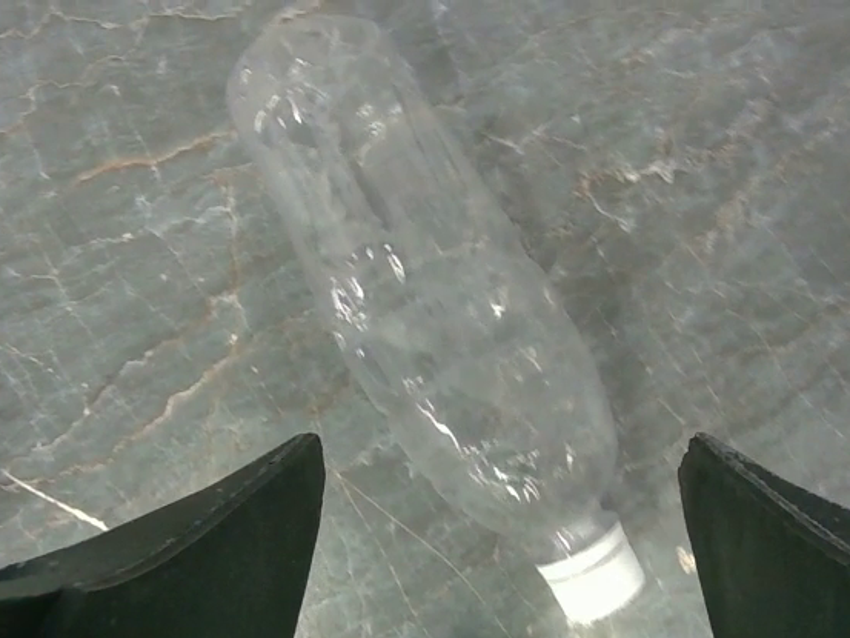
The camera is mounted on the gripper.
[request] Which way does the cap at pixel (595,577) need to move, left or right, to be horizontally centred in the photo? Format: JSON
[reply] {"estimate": "left"}
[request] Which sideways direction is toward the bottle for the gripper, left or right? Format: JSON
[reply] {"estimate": "left"}
